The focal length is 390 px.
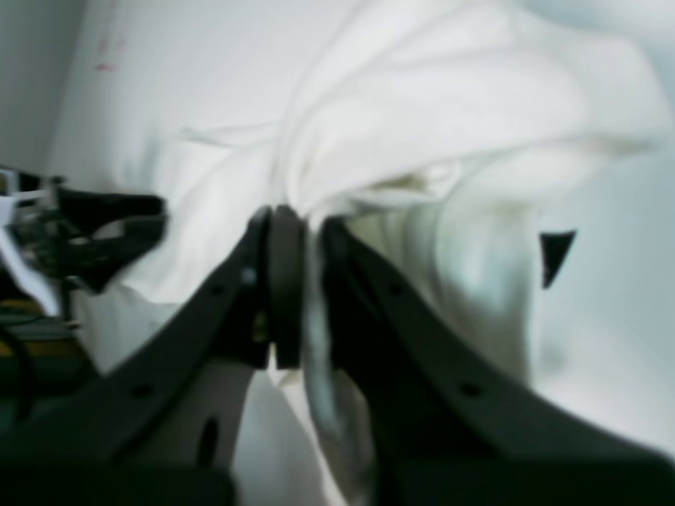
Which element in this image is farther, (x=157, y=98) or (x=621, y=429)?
(x=157, y=98)

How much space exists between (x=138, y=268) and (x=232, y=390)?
0.303m

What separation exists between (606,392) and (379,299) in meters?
0.139

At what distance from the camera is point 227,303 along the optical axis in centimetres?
7.8

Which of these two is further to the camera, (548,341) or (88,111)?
(88,111)

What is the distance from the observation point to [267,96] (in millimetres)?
318

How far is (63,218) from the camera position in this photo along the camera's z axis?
0.314 meters

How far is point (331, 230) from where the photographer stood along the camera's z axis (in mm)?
105

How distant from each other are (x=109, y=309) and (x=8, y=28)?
1.983 ft

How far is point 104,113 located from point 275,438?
515 mm

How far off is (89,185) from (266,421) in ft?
1.485

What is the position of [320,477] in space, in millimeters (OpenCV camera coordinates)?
(-11, 138, 235)

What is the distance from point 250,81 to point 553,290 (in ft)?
0.940

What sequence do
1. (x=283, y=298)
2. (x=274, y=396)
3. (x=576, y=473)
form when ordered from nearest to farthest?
(x=576, y=473)
(x=283, y=298)
(x=274, y=396)

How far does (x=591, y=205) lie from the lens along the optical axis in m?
0.177

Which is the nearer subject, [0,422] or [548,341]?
[548,341]

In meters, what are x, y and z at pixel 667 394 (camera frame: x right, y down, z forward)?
(0.124, 0.054, 0.154)

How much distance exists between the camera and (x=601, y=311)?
6.67 inches

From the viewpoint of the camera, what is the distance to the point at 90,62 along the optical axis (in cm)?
59.9

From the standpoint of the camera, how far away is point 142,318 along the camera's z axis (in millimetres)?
384

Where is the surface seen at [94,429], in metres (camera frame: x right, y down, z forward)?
(-0.032, 0.023, 0.048)

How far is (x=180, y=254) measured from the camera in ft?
1.061

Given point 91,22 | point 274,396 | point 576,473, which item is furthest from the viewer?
point 91,22
